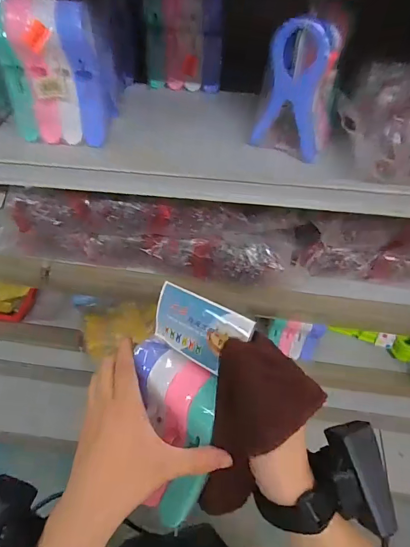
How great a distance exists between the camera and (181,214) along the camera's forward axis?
49.5 cm

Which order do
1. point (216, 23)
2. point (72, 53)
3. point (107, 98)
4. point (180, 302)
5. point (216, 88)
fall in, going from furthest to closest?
point (216, 88) > point (216, 23) > point (107, 98) > point (72, 53) > point (180, 302)

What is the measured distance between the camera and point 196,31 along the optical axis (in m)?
0.462

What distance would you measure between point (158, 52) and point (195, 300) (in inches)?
14.41

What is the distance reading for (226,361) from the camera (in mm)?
258

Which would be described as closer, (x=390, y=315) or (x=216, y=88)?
(x=216, y=88)

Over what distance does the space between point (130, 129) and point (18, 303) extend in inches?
21.15

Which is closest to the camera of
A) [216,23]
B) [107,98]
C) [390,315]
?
[107,98]

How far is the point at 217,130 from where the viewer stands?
1.547 ft

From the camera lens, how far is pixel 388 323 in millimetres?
982

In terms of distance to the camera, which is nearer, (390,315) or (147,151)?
(147,151)

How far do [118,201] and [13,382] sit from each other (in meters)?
1.559

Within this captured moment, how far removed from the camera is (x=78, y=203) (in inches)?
19.41

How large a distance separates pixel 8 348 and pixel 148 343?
1591mm

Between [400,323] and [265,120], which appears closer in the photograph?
[265,120]

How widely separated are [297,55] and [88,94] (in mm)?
211

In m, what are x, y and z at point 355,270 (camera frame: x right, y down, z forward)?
(0.229, -0.005, 0.558)

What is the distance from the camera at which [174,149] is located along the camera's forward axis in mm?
473

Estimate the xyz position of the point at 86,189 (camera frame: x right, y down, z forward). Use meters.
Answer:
(-0.154, -0.108, 0.474)

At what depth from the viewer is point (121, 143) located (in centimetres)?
46.1

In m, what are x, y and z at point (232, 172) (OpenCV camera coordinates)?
(0.037, -0.133, 0.481)

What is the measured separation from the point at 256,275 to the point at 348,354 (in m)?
0.604

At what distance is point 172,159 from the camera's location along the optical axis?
475mm
